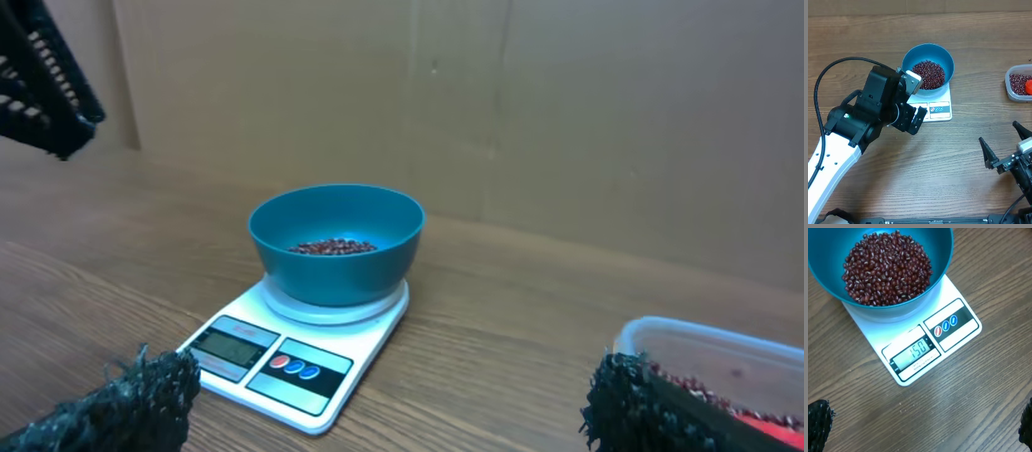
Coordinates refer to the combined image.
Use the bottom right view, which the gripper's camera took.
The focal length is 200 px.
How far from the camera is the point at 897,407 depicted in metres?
0.295

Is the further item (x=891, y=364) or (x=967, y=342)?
(x=967, y=342)

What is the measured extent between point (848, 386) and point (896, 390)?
7.0 centimetres

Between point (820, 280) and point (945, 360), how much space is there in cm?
19.5

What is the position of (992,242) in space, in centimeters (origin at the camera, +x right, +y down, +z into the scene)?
(12.8, -17.2, 35.0)

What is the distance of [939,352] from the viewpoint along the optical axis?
29.5 cm

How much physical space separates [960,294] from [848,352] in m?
0.192

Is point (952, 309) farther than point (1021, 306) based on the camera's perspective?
No

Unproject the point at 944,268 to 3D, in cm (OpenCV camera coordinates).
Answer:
(2.8, -8.2, 23.1)

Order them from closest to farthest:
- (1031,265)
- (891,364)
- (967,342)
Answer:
(891,364) < (967,342) < (1031,265)

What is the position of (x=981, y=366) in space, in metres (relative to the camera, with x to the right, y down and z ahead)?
(0.095, 0.041, 0.307)

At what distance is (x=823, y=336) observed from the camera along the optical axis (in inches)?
12.38

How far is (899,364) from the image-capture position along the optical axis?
0.289 m

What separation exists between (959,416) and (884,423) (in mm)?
109

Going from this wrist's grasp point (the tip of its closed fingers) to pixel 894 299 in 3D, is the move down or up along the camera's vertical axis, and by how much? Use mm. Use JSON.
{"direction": "up", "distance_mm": 87}

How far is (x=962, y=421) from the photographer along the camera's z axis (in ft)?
0.957

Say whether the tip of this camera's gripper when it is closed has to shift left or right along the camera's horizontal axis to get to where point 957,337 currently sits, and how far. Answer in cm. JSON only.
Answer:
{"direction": "right", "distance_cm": 5.2}

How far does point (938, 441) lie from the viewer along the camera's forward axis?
11.27 inches

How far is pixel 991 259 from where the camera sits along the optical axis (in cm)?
34.3

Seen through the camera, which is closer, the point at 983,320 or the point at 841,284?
the point at 841,284

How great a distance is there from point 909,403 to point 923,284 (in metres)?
0.170

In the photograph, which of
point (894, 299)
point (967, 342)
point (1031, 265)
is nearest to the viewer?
point (894, 299)

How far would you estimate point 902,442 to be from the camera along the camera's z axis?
28.6 cm

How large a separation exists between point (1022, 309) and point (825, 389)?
331 mm

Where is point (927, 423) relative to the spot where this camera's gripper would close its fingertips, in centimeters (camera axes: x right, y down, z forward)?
(0.7, 8.7, 19.6)

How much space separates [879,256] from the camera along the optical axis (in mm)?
278

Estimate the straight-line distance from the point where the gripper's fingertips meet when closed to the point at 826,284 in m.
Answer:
0.197
